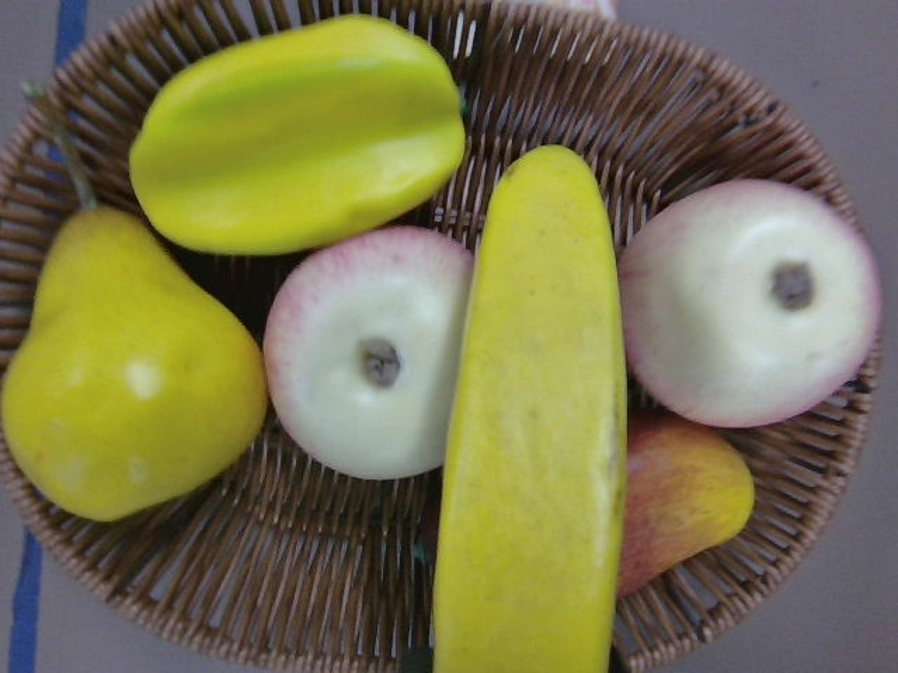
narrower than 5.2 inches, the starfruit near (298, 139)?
yep
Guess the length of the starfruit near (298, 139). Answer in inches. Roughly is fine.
4 inches
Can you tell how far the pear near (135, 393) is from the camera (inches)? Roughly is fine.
7 inches
